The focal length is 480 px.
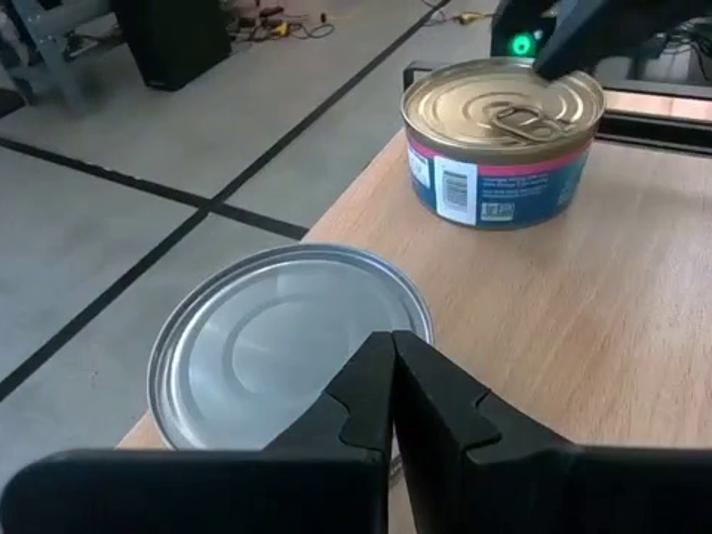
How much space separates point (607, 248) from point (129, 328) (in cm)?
169.1

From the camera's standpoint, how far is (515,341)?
173mm

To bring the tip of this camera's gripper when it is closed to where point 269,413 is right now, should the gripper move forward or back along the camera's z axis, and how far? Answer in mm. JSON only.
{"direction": "forward", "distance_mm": 24}

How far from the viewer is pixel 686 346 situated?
16.4cm

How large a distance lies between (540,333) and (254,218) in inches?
74.43

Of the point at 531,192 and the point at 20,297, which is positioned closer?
the point at 531,192

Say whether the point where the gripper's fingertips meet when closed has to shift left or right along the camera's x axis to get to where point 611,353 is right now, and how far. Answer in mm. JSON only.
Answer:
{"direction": "right", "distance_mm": 79}

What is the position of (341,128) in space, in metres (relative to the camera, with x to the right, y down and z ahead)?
(-0.072, -0.703, 2.446)

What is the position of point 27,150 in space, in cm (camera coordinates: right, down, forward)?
(-189.2, -67.0, 272.9)

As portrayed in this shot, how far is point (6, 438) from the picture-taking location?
137.7 cm

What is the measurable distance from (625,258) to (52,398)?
1.696 meters

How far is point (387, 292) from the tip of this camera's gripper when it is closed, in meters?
0.044

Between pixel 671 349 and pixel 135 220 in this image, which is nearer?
pixel 671 349

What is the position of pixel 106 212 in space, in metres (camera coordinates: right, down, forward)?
(-1.134, -0.245, 2.161)

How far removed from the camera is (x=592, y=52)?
18.3 centimetres

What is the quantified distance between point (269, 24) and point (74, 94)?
4.935ft

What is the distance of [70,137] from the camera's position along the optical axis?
9.079 feet

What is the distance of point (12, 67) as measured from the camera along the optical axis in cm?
317.4

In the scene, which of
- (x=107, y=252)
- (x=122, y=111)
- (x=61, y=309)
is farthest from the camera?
(x=122, y=111)

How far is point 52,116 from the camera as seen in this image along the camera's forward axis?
303.2 centimetres

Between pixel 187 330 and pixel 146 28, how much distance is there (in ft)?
10.749

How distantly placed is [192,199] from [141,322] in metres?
0.711

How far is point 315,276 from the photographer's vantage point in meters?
0.161

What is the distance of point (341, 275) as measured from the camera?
160 mm

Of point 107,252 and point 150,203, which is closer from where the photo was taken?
point 107,252

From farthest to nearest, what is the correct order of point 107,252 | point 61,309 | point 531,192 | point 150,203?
point 150,203
point 107,252
point 61,309
point 531,192

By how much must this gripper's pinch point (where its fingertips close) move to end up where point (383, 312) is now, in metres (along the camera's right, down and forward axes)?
(-0.001, -0.006, 0.038)
